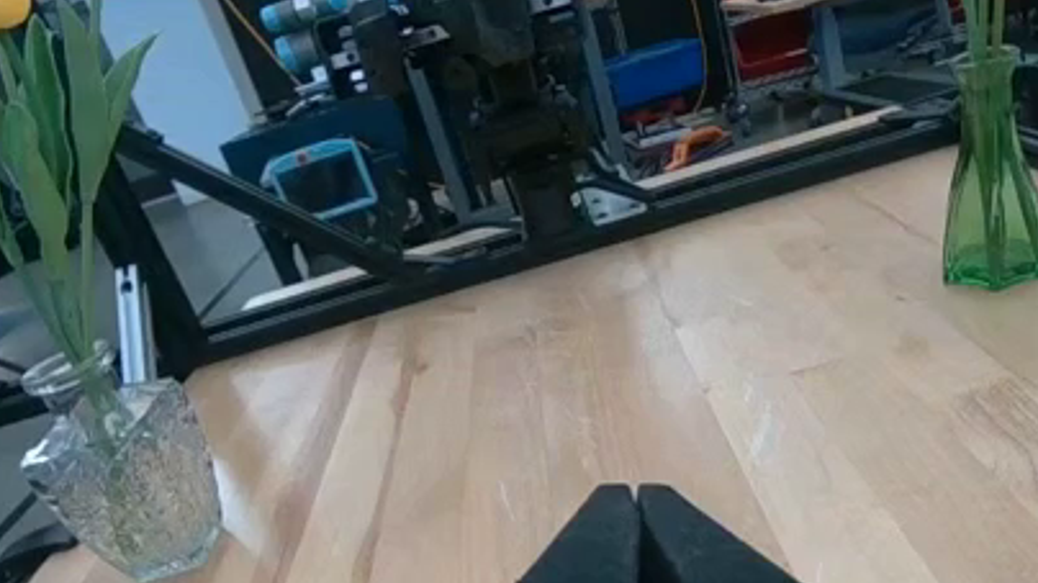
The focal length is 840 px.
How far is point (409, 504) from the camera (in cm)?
45.1
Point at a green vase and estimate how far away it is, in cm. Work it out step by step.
Location: (1000, 255)
Edges: (998, 52), (998, 288)
Size in pixels = 288 − 52 = 236 px
Physical size ≈ 12.8 cm
Distance = focal length × physical size ÷ size in pixels = 840 × 12.8 ÷ 236 = 45.6 cm
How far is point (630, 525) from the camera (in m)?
0.090
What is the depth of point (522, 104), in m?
0.682
